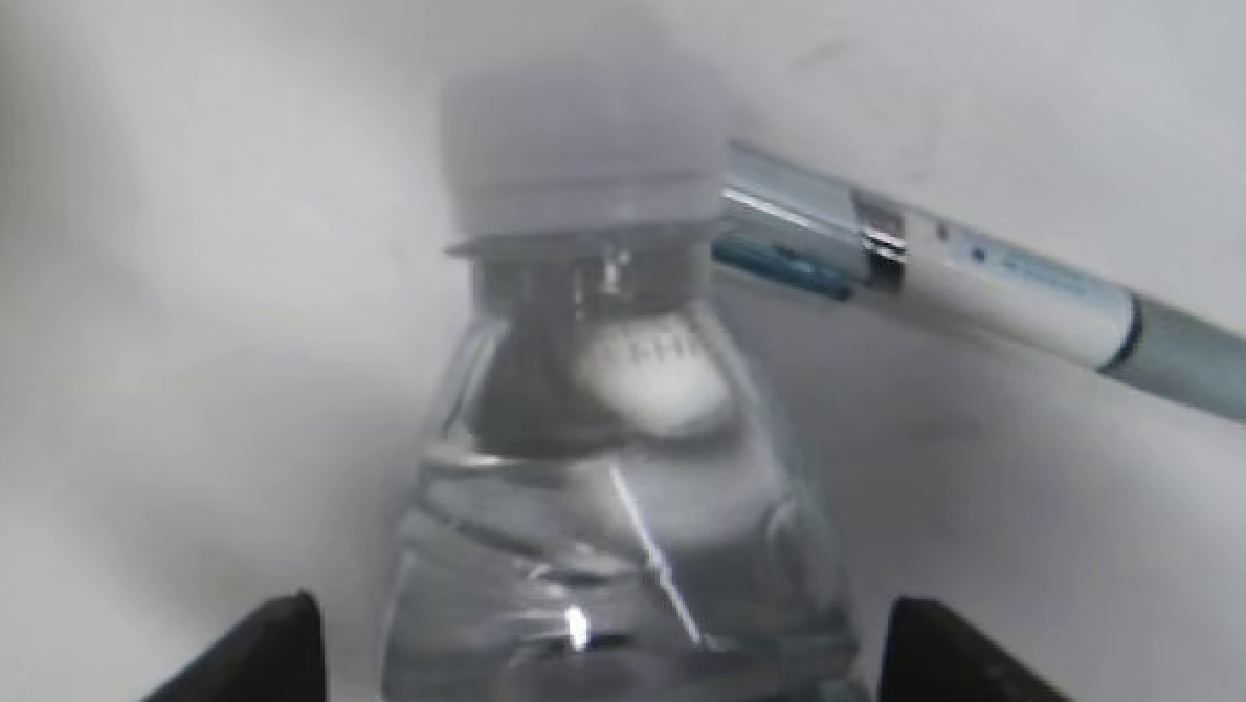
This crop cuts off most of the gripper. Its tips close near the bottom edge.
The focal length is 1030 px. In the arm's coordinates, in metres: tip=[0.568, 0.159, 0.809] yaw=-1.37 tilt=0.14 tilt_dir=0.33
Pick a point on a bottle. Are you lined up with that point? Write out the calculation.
Bottle: at (583, 516)
Spot straight below the gripper: (600, 673)
Offset right in the image: about -0.003 m
Offset up in the image: about 0.015 m
Image right, in the arm's axes = (cos(yaw), sin(yaw)) = (cos(-1.37), sin(-1.37)) = (0.199, -0.980)
Image up, in the arm's axes = (-sin(yaw), cos(yaw)) = (0.980, 0.199)
Move = offset right * image right + offset up * image up = -0.003 * (0.199, -0.980) + 0.015 * (0.980, 0.199) = (0.014, 0.006) m
Goal = tip + move = (0.568, 0.159) + (0.014, 0.006) = (0.582, 0.165) m
Length of the move = sqrt(0.014^2 + 0.006^2) = 0.015 m
Lined up (within 0.02 m)? 0.015 < 0.02, so yes
